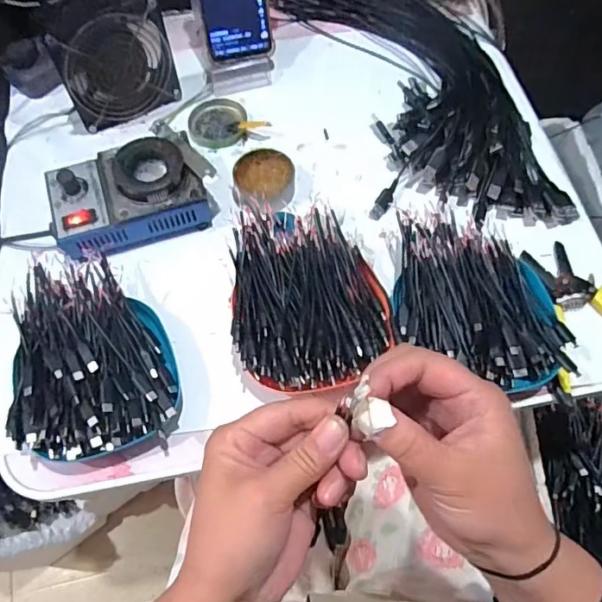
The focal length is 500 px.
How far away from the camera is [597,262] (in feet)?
1.652

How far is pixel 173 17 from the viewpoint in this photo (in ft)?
2.267

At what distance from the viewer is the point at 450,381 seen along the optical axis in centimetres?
25.2

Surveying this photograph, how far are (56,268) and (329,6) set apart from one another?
48.5cm

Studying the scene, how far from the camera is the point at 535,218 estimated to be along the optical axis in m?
0.530

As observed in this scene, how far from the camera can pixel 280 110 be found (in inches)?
24.15

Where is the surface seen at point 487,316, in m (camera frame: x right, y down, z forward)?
(0.157, 0.016, 0.429)

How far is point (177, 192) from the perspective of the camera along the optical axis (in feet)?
1.657

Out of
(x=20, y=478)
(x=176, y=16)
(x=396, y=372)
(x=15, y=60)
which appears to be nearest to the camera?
(x=396, y=372)

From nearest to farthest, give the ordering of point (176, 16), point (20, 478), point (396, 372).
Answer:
point (396, 372) → point (20, 478) → point (176, 16)

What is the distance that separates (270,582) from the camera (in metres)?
0.243

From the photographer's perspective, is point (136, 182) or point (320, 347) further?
point (136, 182)

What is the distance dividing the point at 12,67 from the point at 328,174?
1.279 feet

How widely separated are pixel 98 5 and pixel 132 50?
1.95 inches

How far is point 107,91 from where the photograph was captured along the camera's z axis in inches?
22.70

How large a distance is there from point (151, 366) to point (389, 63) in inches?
18.23

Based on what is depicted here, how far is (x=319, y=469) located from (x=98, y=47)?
0.499 meters

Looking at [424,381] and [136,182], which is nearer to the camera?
[424,381]

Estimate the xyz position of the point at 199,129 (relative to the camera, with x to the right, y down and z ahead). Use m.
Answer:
(-0.116, -0.191, 0.598)

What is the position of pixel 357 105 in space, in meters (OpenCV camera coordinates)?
(0.064, -0.220, 0.614)

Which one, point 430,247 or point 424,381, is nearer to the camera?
point 424,381

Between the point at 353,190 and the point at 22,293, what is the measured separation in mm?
343

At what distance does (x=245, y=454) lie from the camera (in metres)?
0.257
